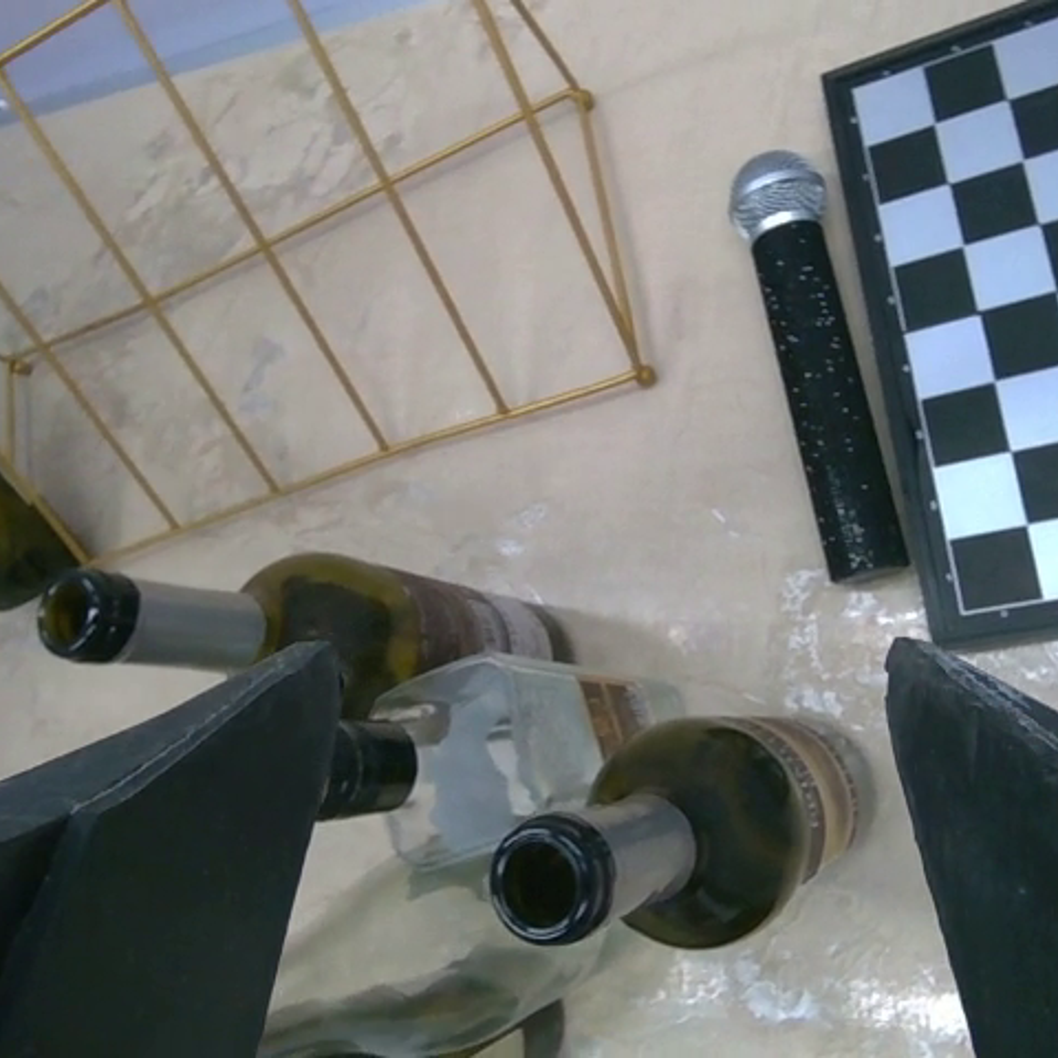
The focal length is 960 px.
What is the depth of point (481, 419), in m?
0.58
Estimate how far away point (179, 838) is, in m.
0.10
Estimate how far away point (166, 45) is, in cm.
76.5
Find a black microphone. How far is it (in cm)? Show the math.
Position in the image: (821, 375)
Edge pixels: (767, 152), (861, 578)
Apparent size = √((861 − 767)² + (578 − 152)²) = 436 px
Physical size ≈ 22.5 cm
Depth = focal length × physical size ÷ apparent size = 960 × 22.5 ÷ 436 = 49.5 cm
